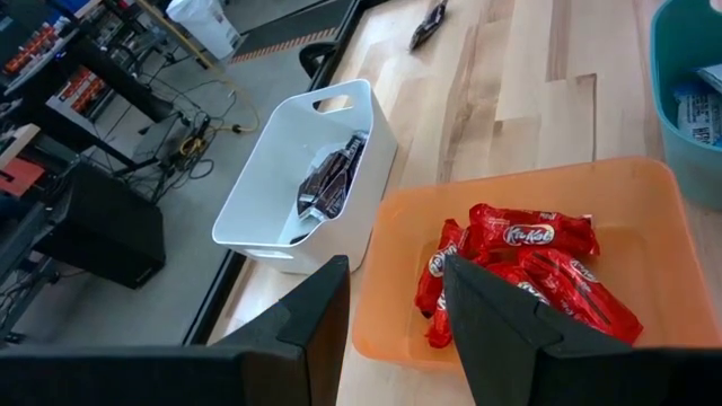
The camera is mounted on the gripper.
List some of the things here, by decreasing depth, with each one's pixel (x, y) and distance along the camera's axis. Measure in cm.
black speaker box: [102, 228]; 195.6 cm
dark brown snack bar: [354, 148]; 42.2 cm
white plastic basket: [257, 220]; 40.3 cm
dark brown snack bar: [329, 203]; 39.1 cm
red candy wrapper: [454, 237]; 28.5 cm
red candy wrapper: [491, 228]; 26.5 cm
blue white snack package: [698, 116]; 25.7 cm
teal plastic bin: [686, 35]; 25.2 cm
orange plastic bin: [648, 259]; 23.3 cm
red candy wrapper: [571, 288]; 22.9 cm

